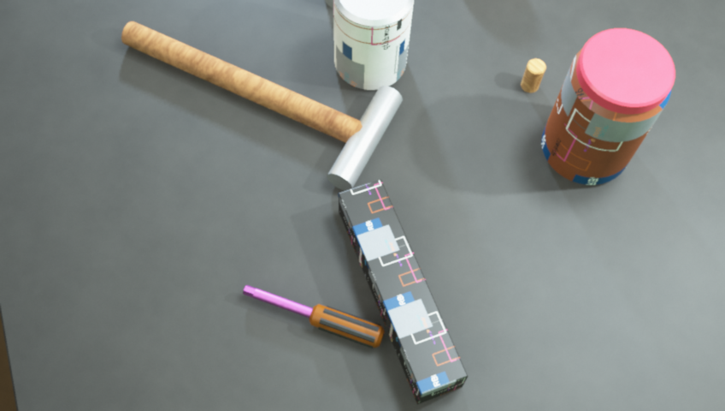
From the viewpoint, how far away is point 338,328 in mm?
703

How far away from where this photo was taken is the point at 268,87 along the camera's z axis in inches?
31.53

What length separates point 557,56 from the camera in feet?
2.809

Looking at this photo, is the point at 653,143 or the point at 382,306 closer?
the point at 382,306

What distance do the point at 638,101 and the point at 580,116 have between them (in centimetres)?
5.2

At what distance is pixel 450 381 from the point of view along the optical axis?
66.4 cm

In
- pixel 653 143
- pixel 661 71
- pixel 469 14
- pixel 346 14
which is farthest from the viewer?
pixel 469 14

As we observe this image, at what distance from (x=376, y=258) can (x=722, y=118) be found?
0.393 metres

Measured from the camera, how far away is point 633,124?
2.250ft

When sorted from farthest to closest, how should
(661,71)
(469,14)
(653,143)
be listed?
(469,14)
(653,143)
(661,71)

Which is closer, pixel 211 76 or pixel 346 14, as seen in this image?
pixel 346 14

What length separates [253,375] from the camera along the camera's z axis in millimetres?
702

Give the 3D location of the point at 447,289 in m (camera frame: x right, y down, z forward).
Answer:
(0.077, 0.076, 0.740)

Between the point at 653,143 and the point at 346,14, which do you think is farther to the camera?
the point at 653,143

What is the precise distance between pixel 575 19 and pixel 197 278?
18.98 inches

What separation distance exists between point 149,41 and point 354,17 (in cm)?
22.5

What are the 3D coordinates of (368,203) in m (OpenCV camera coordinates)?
(0.005, -0.002, 0.733)

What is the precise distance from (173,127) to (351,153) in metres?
0.183

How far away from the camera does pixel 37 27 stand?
0.858 m

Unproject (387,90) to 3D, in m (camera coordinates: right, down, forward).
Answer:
(0.025, -0.112, 0.801)

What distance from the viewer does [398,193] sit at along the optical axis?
78.1cm

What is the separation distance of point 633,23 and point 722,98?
121mm

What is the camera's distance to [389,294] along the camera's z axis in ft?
2.282
